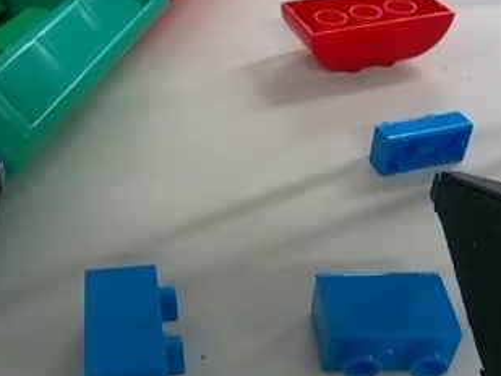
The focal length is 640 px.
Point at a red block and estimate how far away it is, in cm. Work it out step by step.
Pixel: (367, 25)
Edges: (300, 38), (453, 18)
Apparent span = √((453 − 300)² + (38 − 18)²) = 154 px
True span ≈ 6.1 cm
Distance from the camera = focal length × true span ÷ apparent span = 640 × 6.1 ÷ 154 = 25.4 cm
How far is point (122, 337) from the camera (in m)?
0.150
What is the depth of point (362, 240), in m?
0.192
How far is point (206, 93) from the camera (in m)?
0.257
